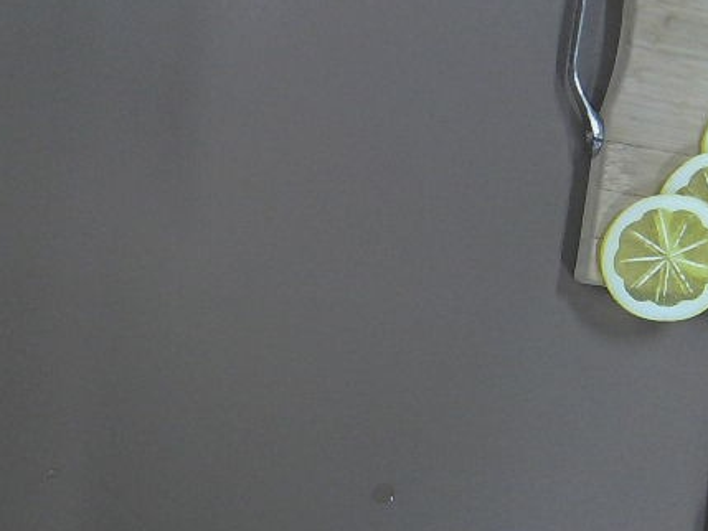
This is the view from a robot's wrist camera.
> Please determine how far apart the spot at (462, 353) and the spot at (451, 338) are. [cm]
The distance separating the spot at (462, 353) and the spot at (451, 338) is roughly 0.9cm.
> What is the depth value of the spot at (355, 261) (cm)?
In camera coordinates, the spot at (355, 261) has a depth of 35.8cm.
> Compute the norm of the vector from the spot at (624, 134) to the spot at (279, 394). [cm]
A straight line from the spot at (624, 134) to the spot at (279, 394) would be 19.8cm long.
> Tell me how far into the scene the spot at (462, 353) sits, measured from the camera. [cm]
The camera's distance to the spot at (462, 353) comes out to 35.9cm.
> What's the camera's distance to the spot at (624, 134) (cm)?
From where the picture was taken, the spot at (624, 134) is about 35.2cm away.
